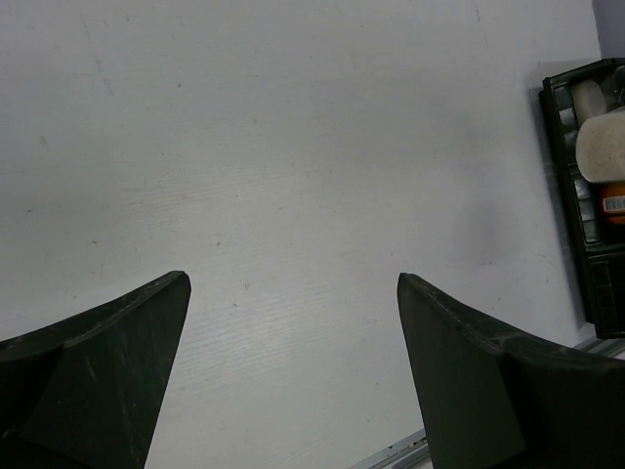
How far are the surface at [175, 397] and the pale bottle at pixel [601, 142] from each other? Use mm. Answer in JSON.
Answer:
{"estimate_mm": 424}
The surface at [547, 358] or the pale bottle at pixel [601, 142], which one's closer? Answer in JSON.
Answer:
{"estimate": "surface at [547, 358]"}
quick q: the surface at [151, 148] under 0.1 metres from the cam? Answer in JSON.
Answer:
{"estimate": false}
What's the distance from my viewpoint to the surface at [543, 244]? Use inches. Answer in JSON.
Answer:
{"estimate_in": 20.5}
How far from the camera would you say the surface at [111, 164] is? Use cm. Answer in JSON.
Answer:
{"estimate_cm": 29.9}
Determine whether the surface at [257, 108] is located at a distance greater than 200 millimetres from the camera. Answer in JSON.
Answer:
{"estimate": true}
